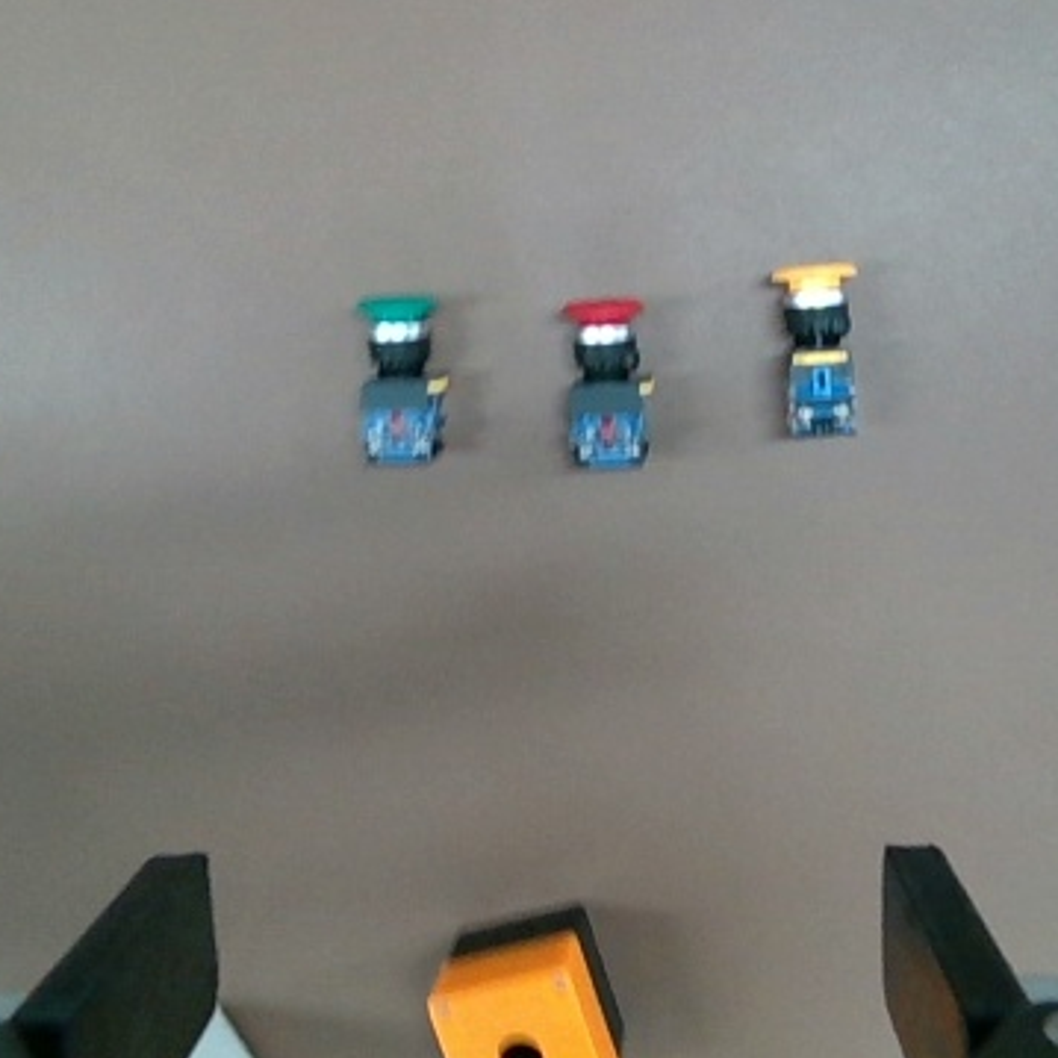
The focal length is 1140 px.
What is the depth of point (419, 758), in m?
0.592
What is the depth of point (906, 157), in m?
0.530
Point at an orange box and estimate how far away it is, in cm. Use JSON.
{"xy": [529, 1024], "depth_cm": 54.2}
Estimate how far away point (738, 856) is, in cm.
58.6
